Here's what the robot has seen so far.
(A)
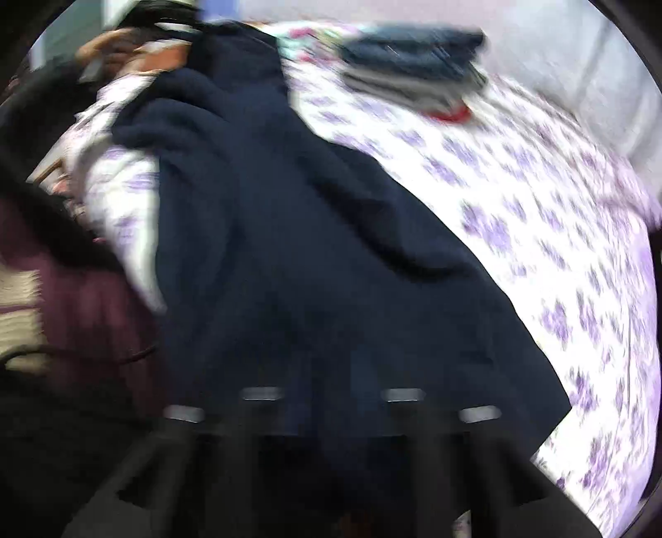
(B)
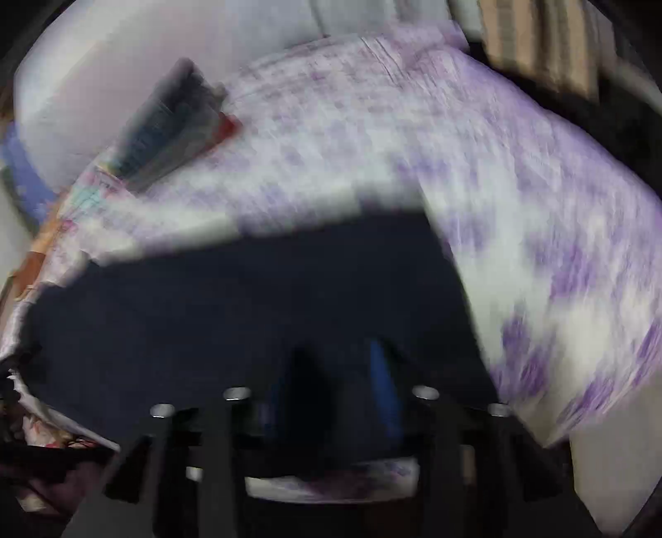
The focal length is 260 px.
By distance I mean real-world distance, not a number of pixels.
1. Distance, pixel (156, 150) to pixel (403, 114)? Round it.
44 centimetres
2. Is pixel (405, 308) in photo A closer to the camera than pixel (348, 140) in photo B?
yes
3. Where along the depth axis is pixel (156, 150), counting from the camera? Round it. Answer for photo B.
34 centimetres
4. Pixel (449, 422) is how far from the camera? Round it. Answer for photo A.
7 centimetres
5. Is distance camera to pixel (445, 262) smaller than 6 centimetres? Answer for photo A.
no
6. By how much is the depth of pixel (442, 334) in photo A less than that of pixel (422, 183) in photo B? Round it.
8 centimetres
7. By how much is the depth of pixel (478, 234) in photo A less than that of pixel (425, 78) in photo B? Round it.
29 centimetres
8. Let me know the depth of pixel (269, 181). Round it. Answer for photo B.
28 centimetres
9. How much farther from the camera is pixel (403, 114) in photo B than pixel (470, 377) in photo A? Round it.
22 centimetres
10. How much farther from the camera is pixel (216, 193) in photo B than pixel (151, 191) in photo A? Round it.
11 centimetres
